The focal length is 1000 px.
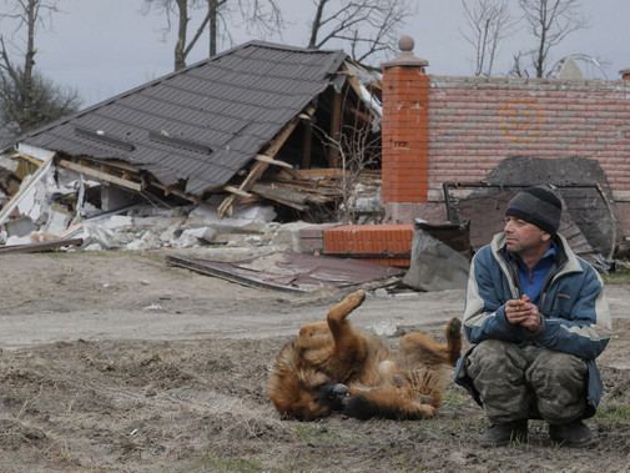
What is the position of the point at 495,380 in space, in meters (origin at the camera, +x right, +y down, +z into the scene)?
(0.88, 0.69, 4.83)

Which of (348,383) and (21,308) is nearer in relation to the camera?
(348,383)

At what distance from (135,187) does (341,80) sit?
4.70 m

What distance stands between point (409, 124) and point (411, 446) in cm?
1209

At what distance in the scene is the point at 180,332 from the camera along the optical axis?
999cm

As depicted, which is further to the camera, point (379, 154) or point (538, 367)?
point (379, 154)

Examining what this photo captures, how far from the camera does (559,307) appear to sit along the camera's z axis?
4.79m

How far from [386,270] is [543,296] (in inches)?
369

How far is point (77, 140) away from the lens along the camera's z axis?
66.4 feet

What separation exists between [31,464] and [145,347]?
12.6ft

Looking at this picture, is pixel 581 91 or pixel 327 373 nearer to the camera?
pixel 327 373

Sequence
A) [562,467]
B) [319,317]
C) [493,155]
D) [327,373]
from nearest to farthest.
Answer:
[562,467], [327,373], [319,317], [493,155]

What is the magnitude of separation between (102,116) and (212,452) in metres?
17.7

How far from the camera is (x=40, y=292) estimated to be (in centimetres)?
1276

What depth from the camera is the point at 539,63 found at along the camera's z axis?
117 feet

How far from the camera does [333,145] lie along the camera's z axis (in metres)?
20.2

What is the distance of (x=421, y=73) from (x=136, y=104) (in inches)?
311

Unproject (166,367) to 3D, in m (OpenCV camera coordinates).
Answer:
(-1.05, 0.93, 7.07)

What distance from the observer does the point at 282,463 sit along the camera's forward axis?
15.1ft

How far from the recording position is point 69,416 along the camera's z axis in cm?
563

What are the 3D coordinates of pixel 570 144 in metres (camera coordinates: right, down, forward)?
(4.35, -1.57, 16.98)

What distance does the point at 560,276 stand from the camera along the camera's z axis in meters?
4.79

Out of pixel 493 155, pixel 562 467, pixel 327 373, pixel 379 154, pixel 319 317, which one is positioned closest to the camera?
pixel 562 467
